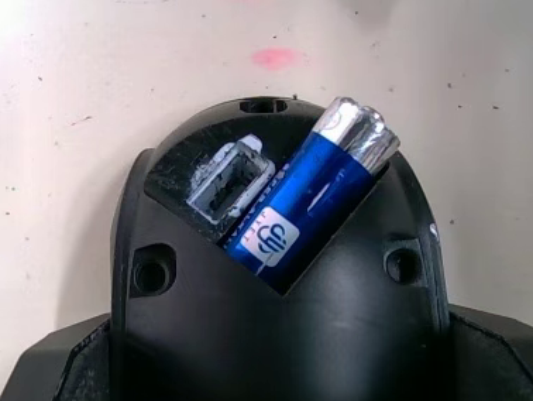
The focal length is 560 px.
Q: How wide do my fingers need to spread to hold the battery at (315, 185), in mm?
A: ~12 mm
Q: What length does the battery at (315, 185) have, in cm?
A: ~3.1 cm
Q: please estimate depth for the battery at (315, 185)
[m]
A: ~0.084 m
